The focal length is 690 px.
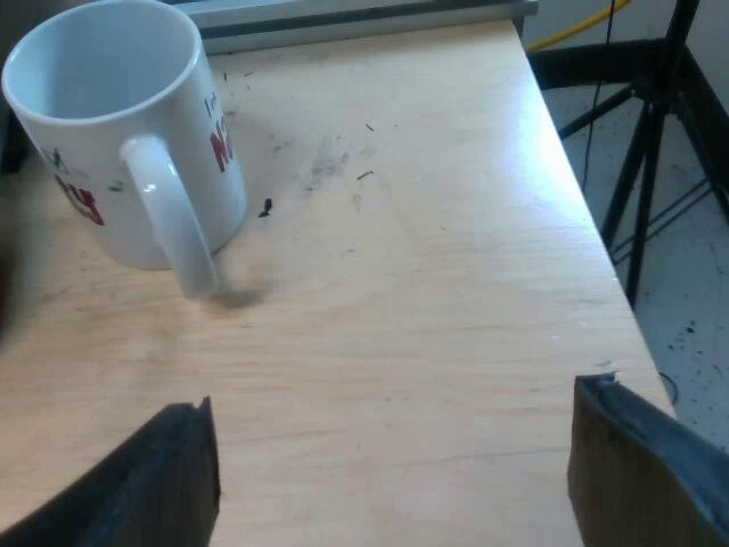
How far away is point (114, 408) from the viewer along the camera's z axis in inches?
11.98

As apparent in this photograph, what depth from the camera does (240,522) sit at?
0.272 metres

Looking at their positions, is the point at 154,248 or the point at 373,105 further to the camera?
the point at 373,105

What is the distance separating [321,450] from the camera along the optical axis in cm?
28.8

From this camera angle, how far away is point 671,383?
3.760 ft

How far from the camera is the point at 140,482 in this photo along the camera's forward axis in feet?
0.276

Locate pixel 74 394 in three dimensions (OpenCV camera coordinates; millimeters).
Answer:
(-132, 48, 309)

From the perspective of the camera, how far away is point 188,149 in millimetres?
299

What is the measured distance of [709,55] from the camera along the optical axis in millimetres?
1404

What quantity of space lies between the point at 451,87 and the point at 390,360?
0.190 m

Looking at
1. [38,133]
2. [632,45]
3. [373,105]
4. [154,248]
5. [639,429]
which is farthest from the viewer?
[632,45]

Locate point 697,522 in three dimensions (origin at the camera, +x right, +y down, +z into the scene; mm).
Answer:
(35, 26, 76)

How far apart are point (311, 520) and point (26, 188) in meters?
0.247

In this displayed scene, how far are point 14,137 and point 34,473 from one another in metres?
0.213

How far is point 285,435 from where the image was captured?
0.959ft

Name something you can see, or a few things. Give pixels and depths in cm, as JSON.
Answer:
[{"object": "handle", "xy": [171, 222], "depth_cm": 27.1}, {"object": "bench", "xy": [433, 296], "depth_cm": 33.0}]

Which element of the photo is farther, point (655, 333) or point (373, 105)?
point (655, 333)

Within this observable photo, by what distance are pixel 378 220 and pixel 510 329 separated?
91 millimetres
